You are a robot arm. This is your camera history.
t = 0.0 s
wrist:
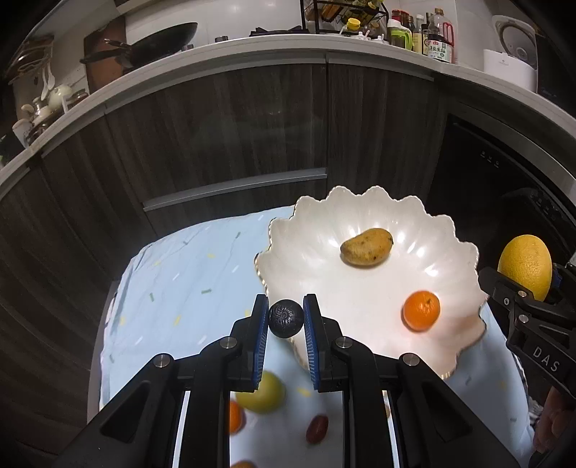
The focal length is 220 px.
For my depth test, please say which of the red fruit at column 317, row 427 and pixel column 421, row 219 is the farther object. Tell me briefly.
Pixel column 421, row 219.
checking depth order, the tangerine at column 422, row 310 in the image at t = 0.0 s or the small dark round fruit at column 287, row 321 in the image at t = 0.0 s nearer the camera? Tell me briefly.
I'd say the small dark round fruit.
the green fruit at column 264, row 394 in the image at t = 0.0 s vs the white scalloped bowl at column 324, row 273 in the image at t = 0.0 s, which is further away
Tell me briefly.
The white scalloped bowl is further.
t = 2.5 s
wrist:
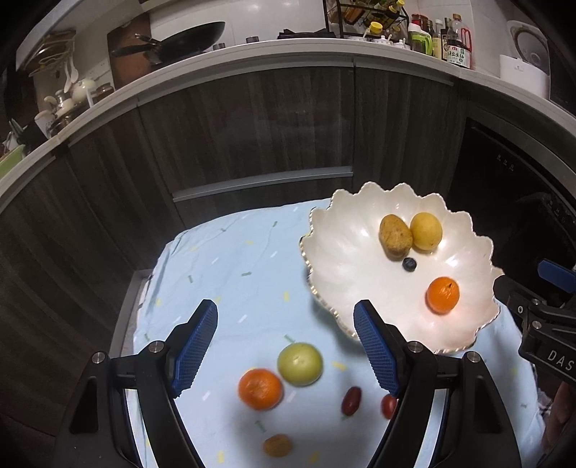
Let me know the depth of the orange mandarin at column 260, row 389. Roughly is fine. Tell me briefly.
That's 18 cm.
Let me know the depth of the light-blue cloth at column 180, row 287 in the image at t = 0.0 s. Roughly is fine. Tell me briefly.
29 cm.
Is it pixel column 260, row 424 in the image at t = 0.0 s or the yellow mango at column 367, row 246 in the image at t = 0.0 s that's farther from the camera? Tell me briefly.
Probably the yellow mango at column 367, row 246 in the image at t = 0.0 s.
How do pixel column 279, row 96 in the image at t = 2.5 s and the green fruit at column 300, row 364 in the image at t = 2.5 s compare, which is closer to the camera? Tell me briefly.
Closer: the green fruit at column 300, row 364 in the image at t = 2.5 s
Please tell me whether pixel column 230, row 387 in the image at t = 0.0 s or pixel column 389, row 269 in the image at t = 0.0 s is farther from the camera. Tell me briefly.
That would be pixel column 389, row 269 in the image at t = 0.0 s.
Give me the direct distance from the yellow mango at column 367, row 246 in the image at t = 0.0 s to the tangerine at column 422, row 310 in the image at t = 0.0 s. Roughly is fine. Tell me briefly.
Looks like 11 cm.
